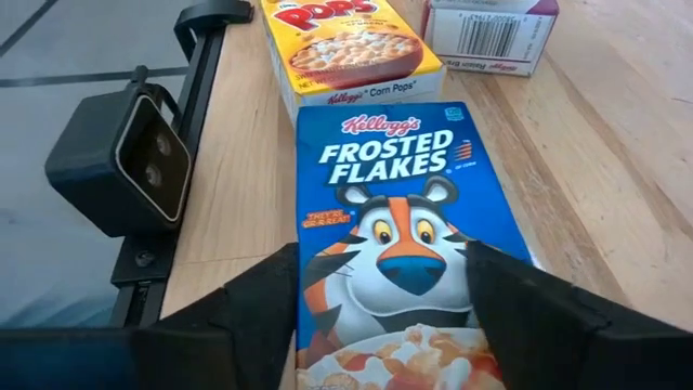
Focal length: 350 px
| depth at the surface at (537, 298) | 71 mm |
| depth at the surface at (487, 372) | 88 mm |
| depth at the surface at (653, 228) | 115 mm |
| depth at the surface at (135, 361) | 36 mm |
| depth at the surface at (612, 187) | 125 mm |
